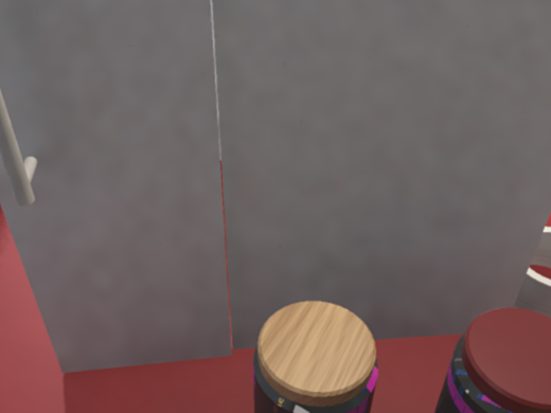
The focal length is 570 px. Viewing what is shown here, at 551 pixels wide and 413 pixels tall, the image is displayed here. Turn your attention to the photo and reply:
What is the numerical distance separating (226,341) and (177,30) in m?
0.292

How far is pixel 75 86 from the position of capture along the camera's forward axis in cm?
34.8

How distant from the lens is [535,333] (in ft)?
1.208

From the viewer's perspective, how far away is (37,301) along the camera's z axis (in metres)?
0.456

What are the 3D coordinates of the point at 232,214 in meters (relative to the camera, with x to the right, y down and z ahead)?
(-0.033, 0.006, 0.440)

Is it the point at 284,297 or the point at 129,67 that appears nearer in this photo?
the point at 129,67

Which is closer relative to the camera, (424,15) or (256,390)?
(424,15)

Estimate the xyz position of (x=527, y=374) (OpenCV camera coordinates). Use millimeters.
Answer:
(150, 100, 344)

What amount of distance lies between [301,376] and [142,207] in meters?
0.163

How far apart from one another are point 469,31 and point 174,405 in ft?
1.238

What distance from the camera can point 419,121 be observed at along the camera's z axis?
1.326 ft

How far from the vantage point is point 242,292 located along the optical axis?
0.495m

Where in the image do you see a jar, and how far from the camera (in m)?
(313, 382), 0.369 m

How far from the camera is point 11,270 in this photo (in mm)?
621

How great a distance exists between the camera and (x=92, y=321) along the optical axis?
1.570ft

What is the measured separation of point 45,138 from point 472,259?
357 mm

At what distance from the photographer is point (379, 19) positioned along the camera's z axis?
35.5cm
